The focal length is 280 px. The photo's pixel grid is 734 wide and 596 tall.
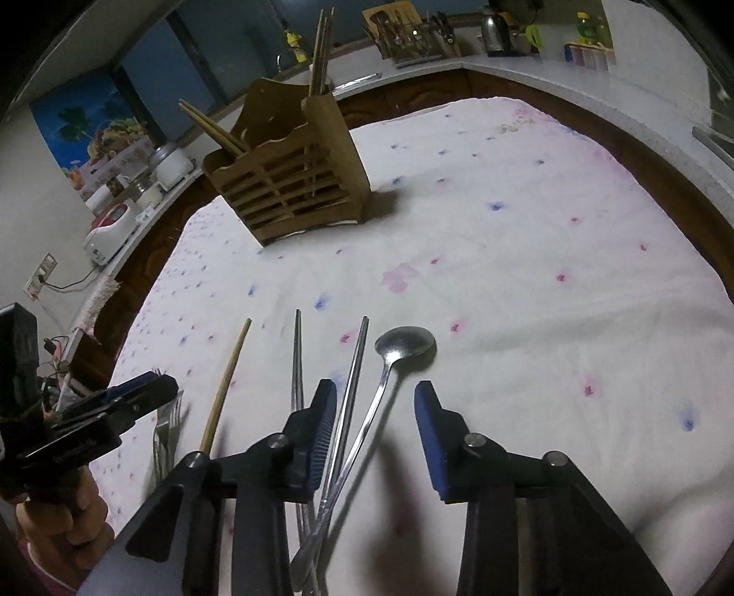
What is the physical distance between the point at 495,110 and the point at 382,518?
558mm

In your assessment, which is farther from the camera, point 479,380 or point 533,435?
point 479,380

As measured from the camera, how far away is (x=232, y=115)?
1353 millimetres

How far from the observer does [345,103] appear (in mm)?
958

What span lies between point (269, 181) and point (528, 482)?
0.999ft

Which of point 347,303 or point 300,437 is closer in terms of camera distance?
point 300,437

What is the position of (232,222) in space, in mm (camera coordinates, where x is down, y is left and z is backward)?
(-164, 250, -442)

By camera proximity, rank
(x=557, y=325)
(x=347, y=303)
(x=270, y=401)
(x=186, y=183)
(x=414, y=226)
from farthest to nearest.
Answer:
(x=186, y=183) > (x=414, y=226) > (x=347, y=303) > (x=270, y=401) > (x=557, y=325)

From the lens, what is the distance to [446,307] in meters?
0.180

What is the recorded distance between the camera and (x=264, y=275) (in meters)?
0.287

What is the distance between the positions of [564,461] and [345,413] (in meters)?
0.123

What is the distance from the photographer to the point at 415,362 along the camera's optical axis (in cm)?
16.6

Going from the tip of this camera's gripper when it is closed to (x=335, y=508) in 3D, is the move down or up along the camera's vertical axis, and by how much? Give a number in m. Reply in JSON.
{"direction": "down", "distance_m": 0.070}

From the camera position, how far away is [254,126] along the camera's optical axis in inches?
10.02

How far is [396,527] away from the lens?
0.112m

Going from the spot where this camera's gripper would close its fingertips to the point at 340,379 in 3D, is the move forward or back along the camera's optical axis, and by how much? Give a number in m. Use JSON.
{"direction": "forward", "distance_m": 0.048}

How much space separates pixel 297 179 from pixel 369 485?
0.860 ft

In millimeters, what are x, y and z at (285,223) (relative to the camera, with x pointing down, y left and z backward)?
(-103, 98, -299)

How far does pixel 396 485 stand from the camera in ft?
0.413

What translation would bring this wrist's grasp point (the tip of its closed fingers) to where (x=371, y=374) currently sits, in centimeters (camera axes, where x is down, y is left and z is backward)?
(0.1, 0.1, -4.2)

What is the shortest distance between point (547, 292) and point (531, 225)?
6.9 cm

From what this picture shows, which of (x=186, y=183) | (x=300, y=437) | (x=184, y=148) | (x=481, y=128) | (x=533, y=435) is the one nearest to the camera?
(x=300, y=437)

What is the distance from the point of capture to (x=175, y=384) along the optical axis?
0.508 ft

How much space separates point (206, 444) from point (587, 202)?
38.2 cm

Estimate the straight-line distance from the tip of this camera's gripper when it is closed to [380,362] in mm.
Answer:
46

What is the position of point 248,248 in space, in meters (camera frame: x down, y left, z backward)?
(-0.088, 0.165, -0.344)

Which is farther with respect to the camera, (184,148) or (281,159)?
(184,148)
